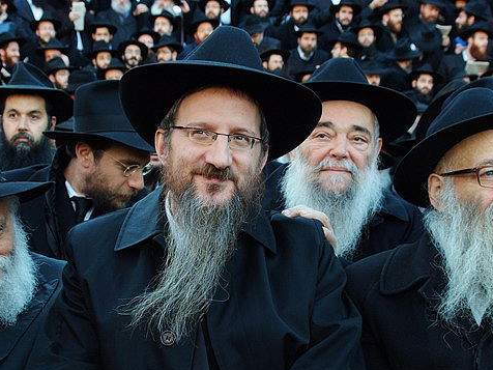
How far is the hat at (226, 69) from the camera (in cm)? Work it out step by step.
Edge pixels: (120, 82), (322, 108)
Actual size ≈ 34.2 cm
Size in pixels = √((322 - 120)² + (108 - 82)²) = 204 px
Focal length ≈ 800 px
Depth = focal length · actual size / size in pixels = 800 · 34.2 / 204 = 134.1 cm
